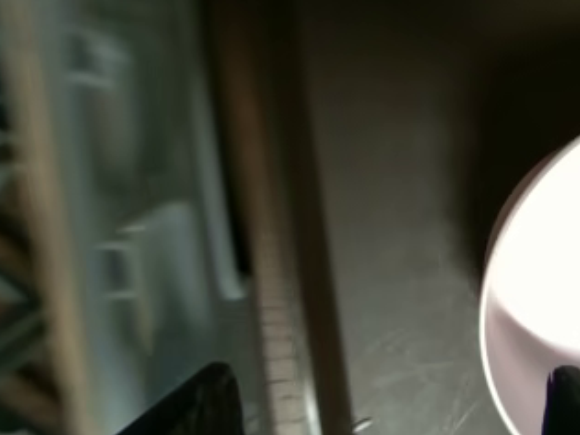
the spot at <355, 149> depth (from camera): 20 cm
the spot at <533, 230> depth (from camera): 19 cm
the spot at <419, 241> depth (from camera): 20 cm
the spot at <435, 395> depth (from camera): 21 cm
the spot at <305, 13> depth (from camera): 19 cm
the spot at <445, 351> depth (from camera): 21 cm
